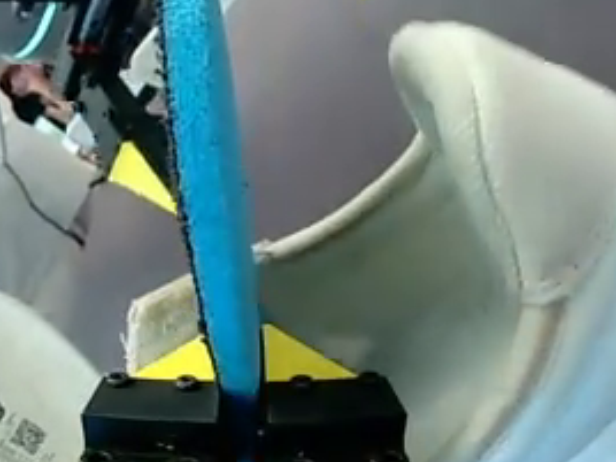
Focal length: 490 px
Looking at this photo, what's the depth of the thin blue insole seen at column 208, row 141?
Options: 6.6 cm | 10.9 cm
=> 6.6 cm
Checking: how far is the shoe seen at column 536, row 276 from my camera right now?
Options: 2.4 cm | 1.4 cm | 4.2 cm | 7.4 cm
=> 7.4 cm
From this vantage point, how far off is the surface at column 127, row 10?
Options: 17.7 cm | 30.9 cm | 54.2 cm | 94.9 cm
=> 17.7 cm
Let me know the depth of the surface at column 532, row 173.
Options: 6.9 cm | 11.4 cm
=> 6.9 cm
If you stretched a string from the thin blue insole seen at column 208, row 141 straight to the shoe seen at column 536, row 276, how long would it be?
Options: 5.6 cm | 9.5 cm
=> 5.6 cm
